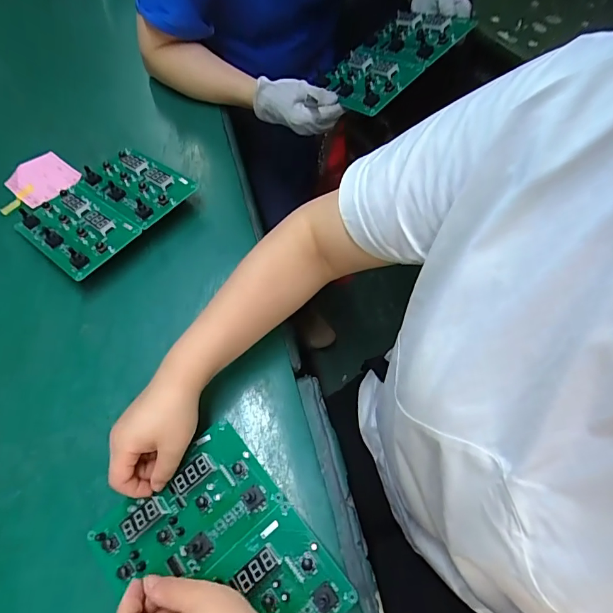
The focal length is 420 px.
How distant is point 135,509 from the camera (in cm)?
40.5

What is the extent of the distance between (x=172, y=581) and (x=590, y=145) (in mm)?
394

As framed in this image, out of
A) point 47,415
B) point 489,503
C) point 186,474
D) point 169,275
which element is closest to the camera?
point 489,503

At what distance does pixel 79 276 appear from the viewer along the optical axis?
0.516 meters

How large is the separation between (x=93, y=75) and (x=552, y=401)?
3.926ft

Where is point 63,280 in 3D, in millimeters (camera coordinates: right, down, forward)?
(-306, -34, 536)

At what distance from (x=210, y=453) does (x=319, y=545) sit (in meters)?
0.133

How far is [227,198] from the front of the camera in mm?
640

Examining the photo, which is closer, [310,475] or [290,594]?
[290,594]

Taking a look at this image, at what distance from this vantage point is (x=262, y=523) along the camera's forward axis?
394mm

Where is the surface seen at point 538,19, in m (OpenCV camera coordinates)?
(0.514, -0.637, 0.931)

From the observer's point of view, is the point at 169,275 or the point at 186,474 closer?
the point at 186,474

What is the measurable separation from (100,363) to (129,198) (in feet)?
0.760

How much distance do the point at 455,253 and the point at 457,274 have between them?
0.015 m

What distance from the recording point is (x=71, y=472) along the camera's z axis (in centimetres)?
43.8

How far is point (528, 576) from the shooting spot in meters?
0.243

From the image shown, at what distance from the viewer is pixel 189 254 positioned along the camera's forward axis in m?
0.575

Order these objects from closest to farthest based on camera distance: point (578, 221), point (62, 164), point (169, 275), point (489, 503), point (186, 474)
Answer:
point (578, 221), point (489, 503), point (186, 474), point (169, 275), point (62, 164)

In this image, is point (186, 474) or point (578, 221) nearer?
point (578, 221)

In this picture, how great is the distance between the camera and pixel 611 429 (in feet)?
0.689

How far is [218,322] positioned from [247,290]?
0.138 feet

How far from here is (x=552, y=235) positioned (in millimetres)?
235

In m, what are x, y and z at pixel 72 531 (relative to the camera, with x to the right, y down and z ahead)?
(-0.225, 0.216, 0.413)
